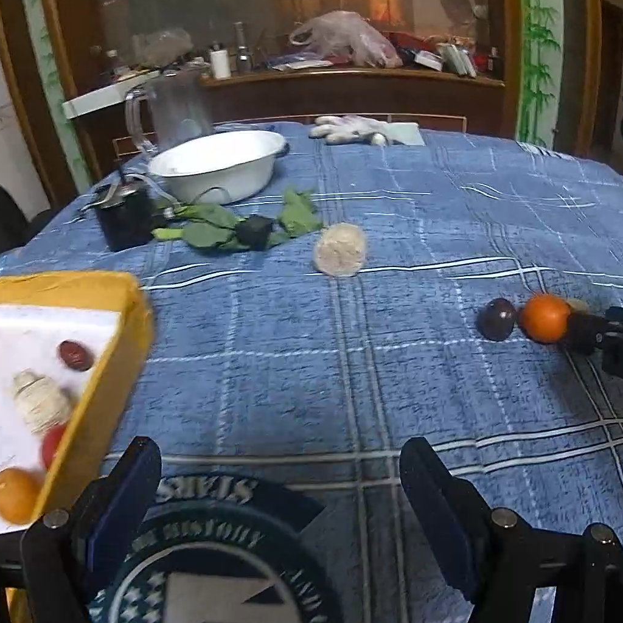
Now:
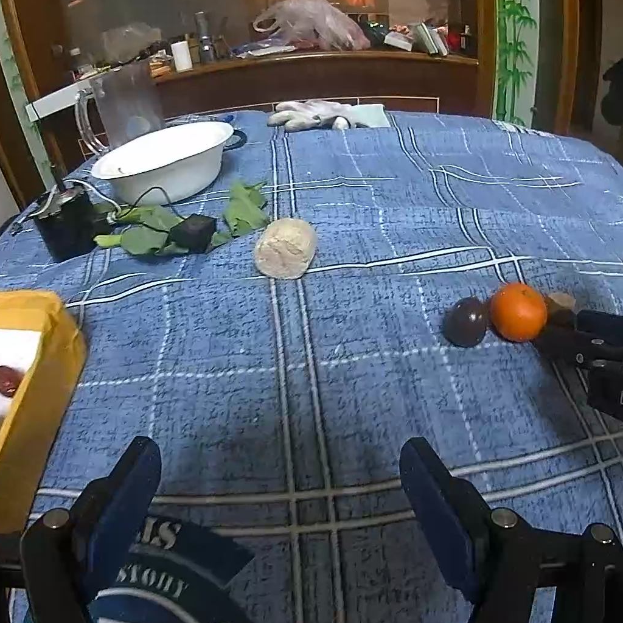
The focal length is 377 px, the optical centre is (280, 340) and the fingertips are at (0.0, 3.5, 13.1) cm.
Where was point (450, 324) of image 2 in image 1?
[483, 320]
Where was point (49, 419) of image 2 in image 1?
[124, 389]
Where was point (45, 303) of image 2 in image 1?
[121, 282]
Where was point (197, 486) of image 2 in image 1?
[270, 448]
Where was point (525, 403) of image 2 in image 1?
[547, 388]
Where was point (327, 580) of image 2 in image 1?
[388, 528]
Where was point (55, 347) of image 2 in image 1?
[131, 323]
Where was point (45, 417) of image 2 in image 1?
[121, 386]
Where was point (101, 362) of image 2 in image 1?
[169, 341]
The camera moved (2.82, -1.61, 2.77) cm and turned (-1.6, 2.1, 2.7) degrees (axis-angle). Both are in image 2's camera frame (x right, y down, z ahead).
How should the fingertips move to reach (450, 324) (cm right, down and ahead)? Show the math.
Same point in image 1: (483, 320)
Lens distortion: too large to triangulate
Depth by eye ≈ 18.8 cm
Right of the camera ≈ 9.2 cm
Down from the camera ≈ -0.9 cm
Offset = (right, down, depth) - fingertips = (9.2, -0.9, 18.8) - (0.0, 3.5, 13.1) = (9.2, -4.4, 5.7) cm
Between the fingers? no
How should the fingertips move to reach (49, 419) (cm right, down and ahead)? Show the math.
Same point in image 1: (124, 389)
Lens distortion: too large to triangulate
Depth by eye ≈ 17.3 cm
Right of the camera ≈ -12.5 cm
Down from the camera ≈ 4.3 cm
Offset = (right, down, depth) - fingertips = (-12.5, 4.3, 17.3) - (0.0, 3.5, 13.1) = (-12.5, 0.8, 4.2) cm
Between the fingers? no
